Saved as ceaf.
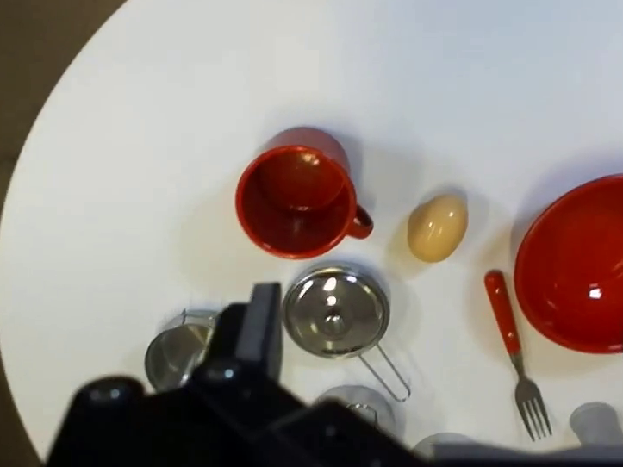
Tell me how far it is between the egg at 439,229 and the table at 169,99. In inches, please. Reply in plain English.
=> ~9.9 inches
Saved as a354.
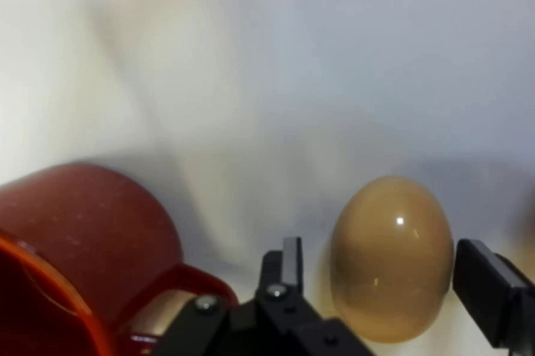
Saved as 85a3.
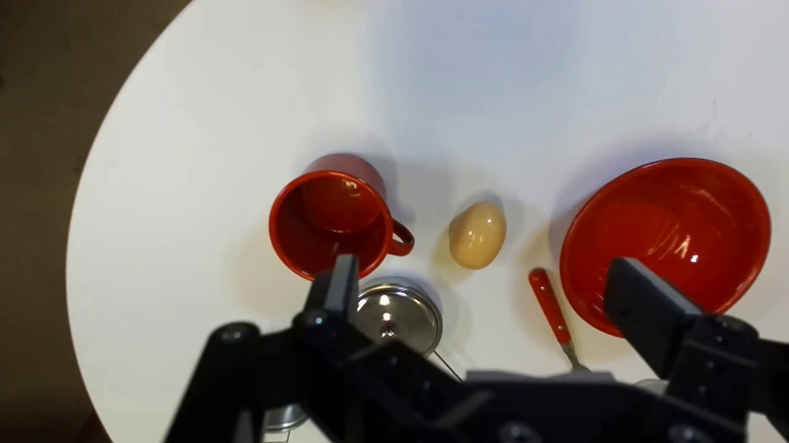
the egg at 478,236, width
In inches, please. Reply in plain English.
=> Best guess: 2.3 inches.
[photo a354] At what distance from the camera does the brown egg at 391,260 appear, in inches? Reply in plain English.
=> About 6.1 inches from the camera.
